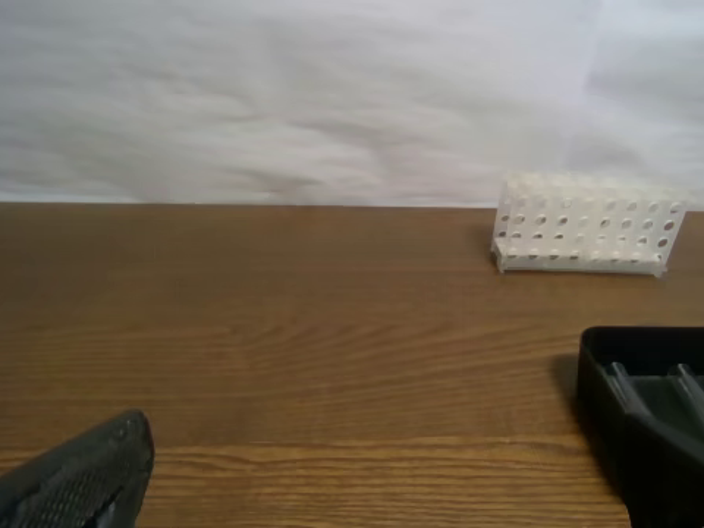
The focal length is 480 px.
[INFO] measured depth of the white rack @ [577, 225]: 0.473 meters
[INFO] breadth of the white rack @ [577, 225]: 0.093 meters
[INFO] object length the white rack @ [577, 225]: 0.178 meters
